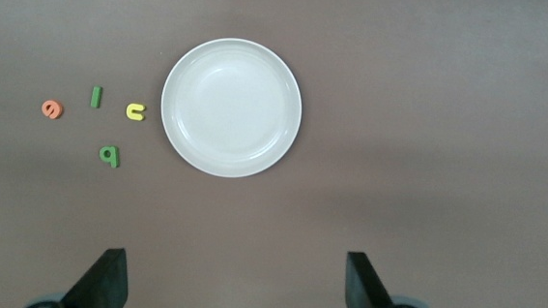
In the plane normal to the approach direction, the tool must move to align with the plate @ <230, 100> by 3.5 cm left and 4.9 cm up.
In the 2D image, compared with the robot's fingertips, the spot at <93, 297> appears lower.
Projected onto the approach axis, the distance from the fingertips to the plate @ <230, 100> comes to 39.0 cm.
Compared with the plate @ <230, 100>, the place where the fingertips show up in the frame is lower.
